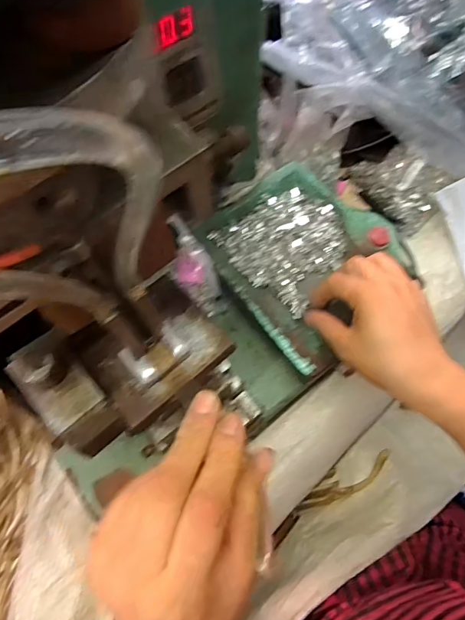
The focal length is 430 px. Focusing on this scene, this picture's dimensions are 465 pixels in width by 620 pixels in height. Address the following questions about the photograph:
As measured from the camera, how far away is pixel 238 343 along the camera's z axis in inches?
16.89

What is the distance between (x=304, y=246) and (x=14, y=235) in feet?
1.07

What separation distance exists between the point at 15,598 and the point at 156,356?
278mm

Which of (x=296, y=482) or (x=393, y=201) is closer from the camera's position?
(x=296, y=482)

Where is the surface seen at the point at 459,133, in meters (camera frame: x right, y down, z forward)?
(0.273, -0.213, 0.502)

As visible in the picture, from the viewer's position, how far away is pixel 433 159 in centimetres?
53.7

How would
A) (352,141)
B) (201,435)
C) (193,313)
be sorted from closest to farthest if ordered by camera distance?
1. (201,435)
2. (193,313)
3. (352,141)

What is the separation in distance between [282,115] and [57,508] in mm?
500

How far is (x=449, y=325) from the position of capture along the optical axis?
0.51 meters

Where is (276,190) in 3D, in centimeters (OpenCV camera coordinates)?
(5.0, -13.3, 47.3)

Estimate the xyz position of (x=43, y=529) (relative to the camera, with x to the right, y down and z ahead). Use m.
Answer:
(-0.168, 0.196, 0.402)

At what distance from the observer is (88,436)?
251 millimetres

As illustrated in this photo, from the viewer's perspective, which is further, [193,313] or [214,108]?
[214,108]

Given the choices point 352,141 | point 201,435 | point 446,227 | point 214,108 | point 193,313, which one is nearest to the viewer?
point 201,435

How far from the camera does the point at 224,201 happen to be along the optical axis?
0.45m

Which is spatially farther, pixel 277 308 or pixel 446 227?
pixel 446 227

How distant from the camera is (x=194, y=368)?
0.27m

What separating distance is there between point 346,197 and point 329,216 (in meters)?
0.14

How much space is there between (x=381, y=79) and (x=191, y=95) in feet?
1.00

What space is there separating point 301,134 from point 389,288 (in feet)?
0.81

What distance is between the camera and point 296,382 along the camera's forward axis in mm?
413

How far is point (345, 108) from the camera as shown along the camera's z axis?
495 mm

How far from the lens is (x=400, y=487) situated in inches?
18.97
